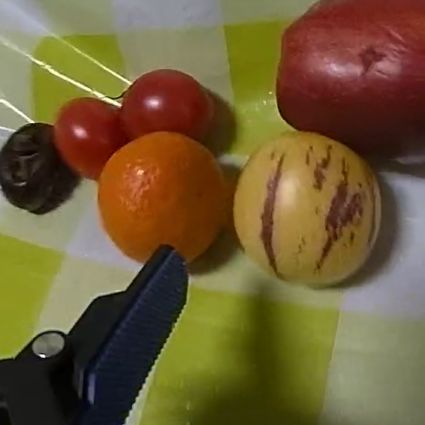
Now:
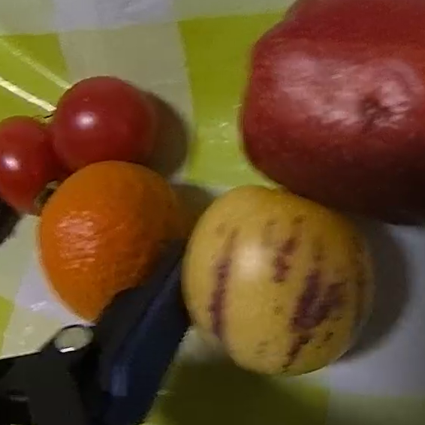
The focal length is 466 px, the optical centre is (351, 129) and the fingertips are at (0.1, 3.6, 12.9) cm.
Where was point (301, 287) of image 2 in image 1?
[333, 193]
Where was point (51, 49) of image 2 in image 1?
[111, 48]
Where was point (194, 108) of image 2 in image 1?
[234, 97]
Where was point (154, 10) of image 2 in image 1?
[206, 15]
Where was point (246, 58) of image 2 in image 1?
[279, 39]
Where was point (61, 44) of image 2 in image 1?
[119, 44]
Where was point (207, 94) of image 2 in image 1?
[246, 84]
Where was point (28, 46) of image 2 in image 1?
[90, 45]
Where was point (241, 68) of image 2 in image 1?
[275, 50]
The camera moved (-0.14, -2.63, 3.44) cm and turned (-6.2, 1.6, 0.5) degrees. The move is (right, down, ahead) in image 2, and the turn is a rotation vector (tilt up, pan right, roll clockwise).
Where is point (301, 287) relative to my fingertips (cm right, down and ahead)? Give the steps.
In image 1: (333, 193)
Lens distortion: small
With the camera's turn undone = (333, 193) rotated by (6.2, -1.6, -0.5) degrees = (320, 142)
Parallax in y = 142 - 287 = -145 px
Pixels from centre = 142 - 129 = 13 px
Depth = (focal length * move down - pixels from centre * move ahead) / parallax = (466 * (-2.63) - 13 * 3.44) / (-145) = (-1225.58 - 44.72) / (-145) = -1270.3 / (-145) = 8.8 cm
Right of the camera = (x - centre x) * depth / focal length = (301 - 351) * 8.8 / 466 = -0.9 cm
Down from the camera = (y - centre y) * depth / focal length = (287 - 129) * 8.8 / 466 = 3.0 cm
From the fingertips = (right, down, depth) - fingertips = (-0.9, 3.0, 8.8) - (0.1, 3.6, 12.9) = (-1.0, -0.6, -4.1) cm
Is that point where the fingertips would close? maybe
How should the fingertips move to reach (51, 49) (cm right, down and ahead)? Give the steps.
In image 1: (111, 48)
Lens distortion: significant, but it mostly cancels in the depth
With the camera's turn undone = (111, 48) rotated by (6.2, -1.6, -0.5) degrees = (87, -5)
Parallax in y = -5 - 49 = -54 px
Pixels from centre = -5 - 129 = -134 px
Depth = (focal length * move down - pixels from centre * move ahead) / parallax = (466 * (-2.63) - (-134) * 3.44) / (-54) = (-1225.58 - (-460.96)) / (-54) = -764.62 / (-54) = 14.2 cm
Right of the camera: about -10.9 cm
Down from the camera: about -2.9 cm
From the fingertips = (right, down, depth) - fingertips = (-10.9, -2.9, 14.2) - (0.1, 3.6, 12.9) = (-11.0, -6.5, 1.3) cm
Is that point where the fingertips would close? no
